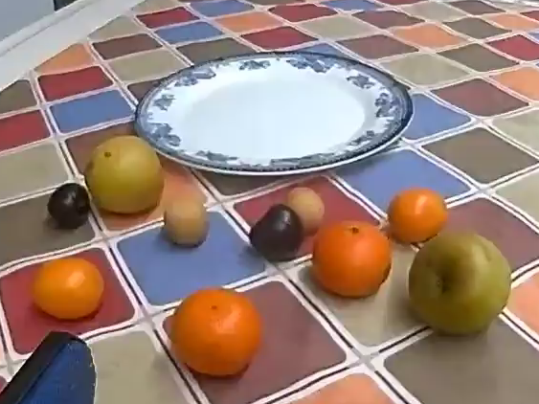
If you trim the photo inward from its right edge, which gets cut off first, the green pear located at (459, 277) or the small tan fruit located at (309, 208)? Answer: The green pear.
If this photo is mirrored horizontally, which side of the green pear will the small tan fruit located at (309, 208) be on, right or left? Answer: Right.
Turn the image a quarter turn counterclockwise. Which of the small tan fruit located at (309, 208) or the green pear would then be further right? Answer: The green pear.
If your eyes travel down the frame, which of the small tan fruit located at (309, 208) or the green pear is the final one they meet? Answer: The green pear.
